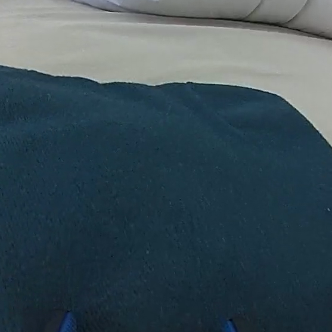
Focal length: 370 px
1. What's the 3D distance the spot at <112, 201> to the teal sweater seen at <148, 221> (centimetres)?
2.0 centimetres
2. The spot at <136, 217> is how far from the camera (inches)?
6.8 inches
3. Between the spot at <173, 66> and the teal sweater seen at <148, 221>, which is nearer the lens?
the teal sweater seen at <148, 221>
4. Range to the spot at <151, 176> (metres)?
0.194 metres
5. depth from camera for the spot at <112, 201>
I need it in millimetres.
175 millimetres
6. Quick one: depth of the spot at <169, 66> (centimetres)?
33.8 centimetres
